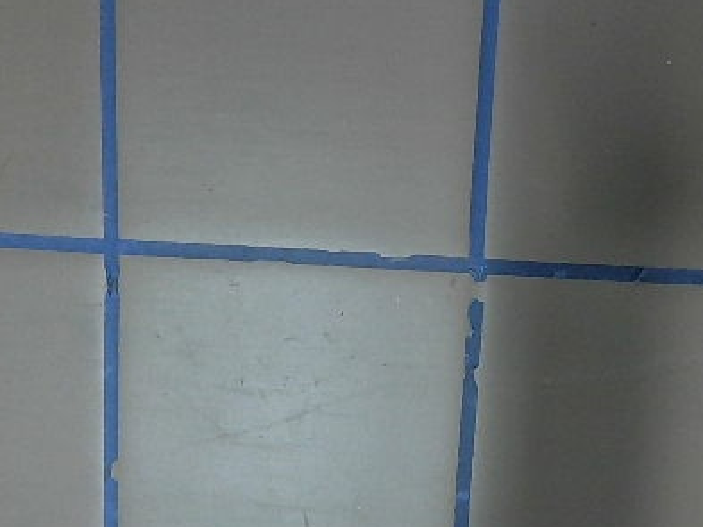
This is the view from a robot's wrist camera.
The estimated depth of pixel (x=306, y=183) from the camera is 52.9 centimetres.
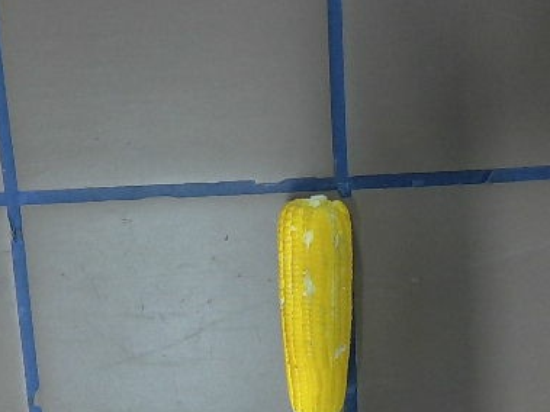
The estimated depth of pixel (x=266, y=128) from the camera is 47.4 centimetres.
